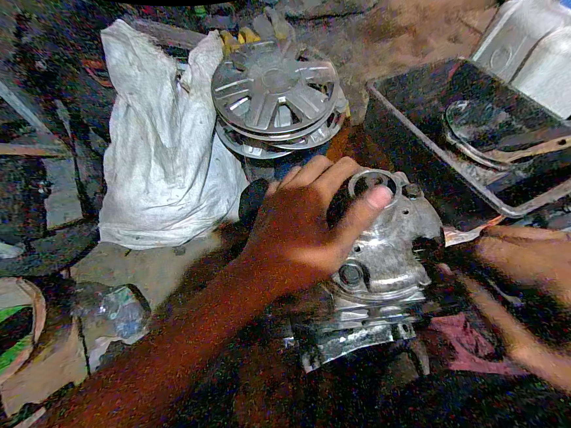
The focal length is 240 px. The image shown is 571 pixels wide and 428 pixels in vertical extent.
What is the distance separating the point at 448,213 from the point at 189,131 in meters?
0.65

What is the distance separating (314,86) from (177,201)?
18.45 inches

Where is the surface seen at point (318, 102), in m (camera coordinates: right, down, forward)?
(0.086, -0.294, 0.635)

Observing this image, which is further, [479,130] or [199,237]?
[199,237]

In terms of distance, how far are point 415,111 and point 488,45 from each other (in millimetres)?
478

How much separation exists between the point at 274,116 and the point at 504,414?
655mm

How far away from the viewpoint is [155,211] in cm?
64.0

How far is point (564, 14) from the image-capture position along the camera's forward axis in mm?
635

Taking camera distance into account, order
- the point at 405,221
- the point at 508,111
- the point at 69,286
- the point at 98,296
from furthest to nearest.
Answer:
the point at 98,296 → the point at 69,286 → the point at 508,111 → the point at 405,221

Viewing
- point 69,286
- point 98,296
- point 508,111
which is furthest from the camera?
point 98,296

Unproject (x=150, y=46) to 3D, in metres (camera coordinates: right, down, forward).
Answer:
(-0.350, -0.435, 0.627)

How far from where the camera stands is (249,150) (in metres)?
0.73

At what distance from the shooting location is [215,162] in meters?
0.73

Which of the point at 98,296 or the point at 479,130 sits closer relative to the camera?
the point at 479,130

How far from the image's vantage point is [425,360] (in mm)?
331

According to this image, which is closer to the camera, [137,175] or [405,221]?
[405,221]

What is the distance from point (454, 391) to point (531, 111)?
1.858ft

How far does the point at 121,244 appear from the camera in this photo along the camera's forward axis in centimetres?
69.8

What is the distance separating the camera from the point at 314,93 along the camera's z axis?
2.089 ft

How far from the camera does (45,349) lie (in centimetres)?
52.9

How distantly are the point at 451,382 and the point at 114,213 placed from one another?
798mm

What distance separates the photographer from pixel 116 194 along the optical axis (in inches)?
24.63

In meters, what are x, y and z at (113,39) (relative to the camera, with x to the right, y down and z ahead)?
(-0.429, -0.437, 0.603)
